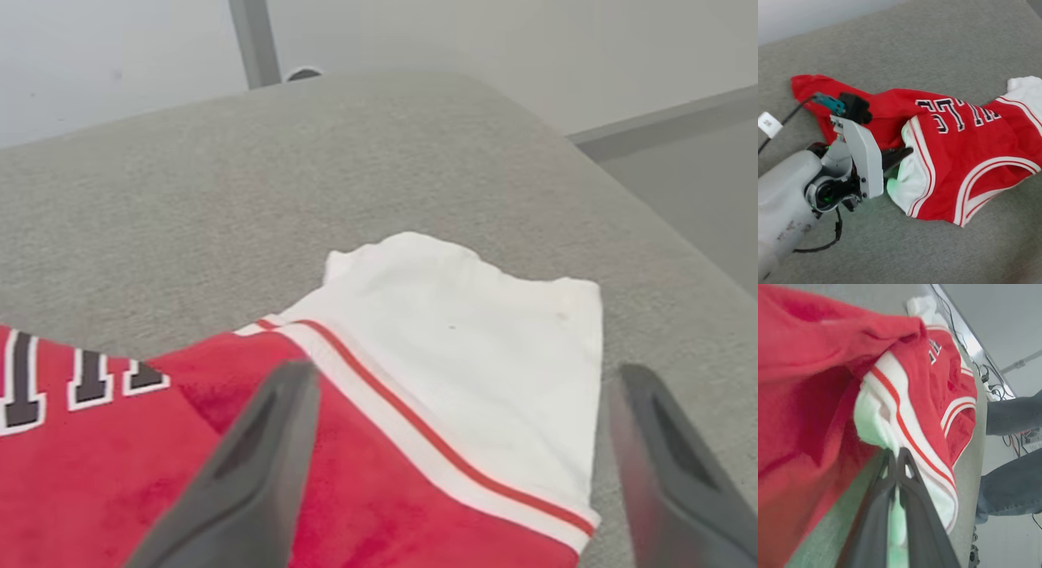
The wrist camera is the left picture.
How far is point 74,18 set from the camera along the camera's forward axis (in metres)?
0.562

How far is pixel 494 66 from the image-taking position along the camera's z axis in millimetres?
752

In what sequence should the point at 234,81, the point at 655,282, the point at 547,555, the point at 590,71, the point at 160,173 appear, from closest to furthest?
the point at 547,555 → the point at 655,282 → the point at 160,173 → the point at 234,81 → the point at 590,71

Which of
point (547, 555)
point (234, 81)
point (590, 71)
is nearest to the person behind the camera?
point (547, 555)

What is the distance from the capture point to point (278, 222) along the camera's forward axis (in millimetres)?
354

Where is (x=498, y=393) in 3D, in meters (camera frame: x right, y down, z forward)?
(0.042, 0.039, 0.259)

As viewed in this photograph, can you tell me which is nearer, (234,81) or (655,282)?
(655,282)

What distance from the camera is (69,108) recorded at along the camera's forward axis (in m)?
0.600

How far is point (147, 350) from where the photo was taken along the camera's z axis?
0.295 metres

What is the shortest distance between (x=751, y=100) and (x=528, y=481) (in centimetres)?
101.4

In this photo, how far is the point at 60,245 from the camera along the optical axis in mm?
349

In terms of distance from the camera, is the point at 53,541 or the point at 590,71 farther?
the point at 590,71

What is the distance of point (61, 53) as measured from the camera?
57.3 centimetres

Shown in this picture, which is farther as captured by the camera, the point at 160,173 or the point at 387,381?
the point at 160,173

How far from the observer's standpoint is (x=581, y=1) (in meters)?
0.740

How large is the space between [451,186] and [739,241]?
595 mm

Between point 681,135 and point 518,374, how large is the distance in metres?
0.859

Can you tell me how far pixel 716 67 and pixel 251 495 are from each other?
93.3cm

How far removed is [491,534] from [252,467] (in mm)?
146

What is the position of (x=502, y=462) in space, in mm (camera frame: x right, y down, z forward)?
(40, 57, 237)

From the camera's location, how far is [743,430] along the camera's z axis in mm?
259

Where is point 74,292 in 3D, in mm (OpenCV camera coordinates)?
(-127, 3, 323)

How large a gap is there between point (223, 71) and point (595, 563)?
521 mm
